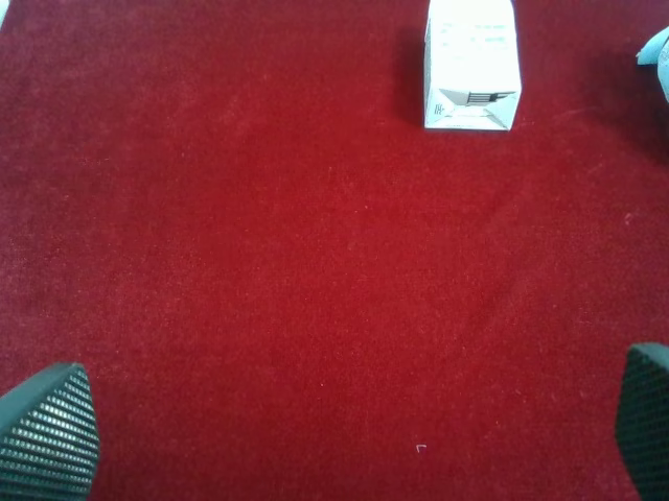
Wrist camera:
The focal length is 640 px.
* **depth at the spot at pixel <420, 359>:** 37.9 cm.
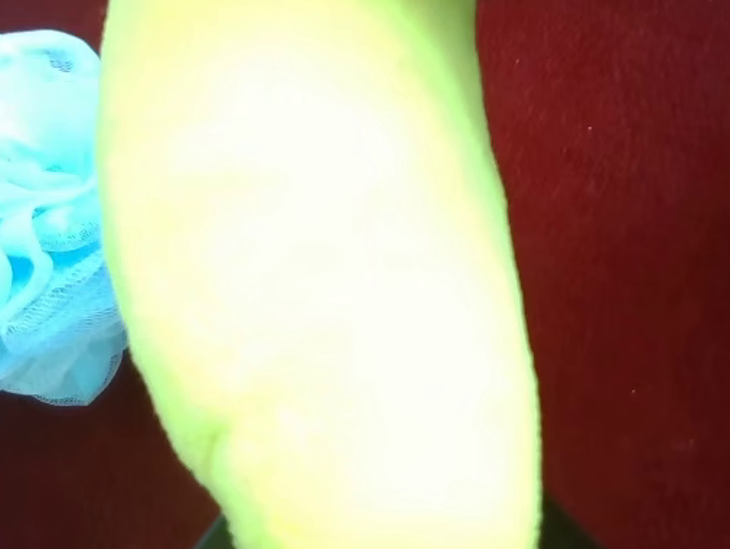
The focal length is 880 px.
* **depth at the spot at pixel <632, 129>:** 35.5 cm.
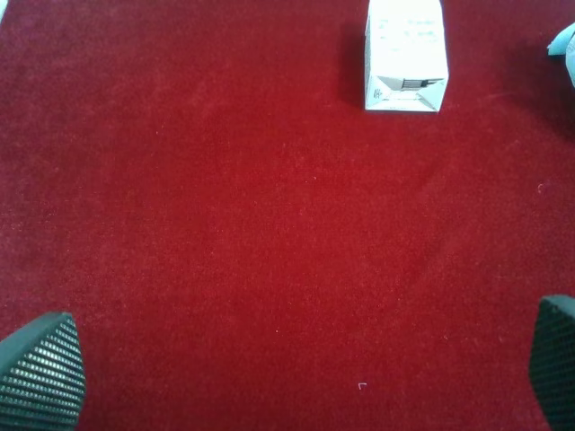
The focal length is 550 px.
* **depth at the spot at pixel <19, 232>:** 41.1 cm.
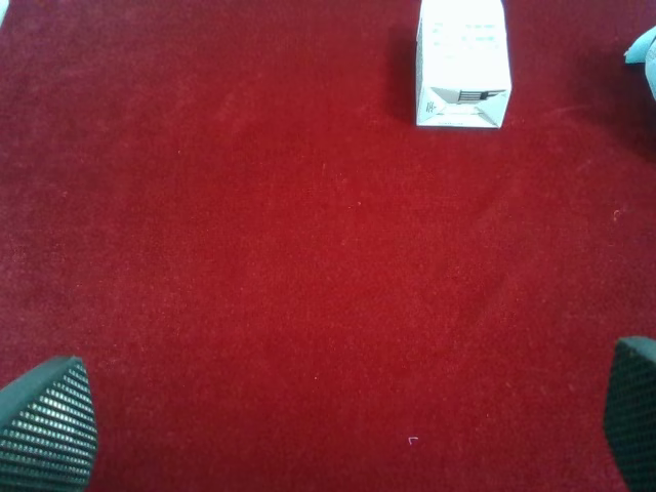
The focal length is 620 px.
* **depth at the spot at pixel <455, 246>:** 42.0 cm.
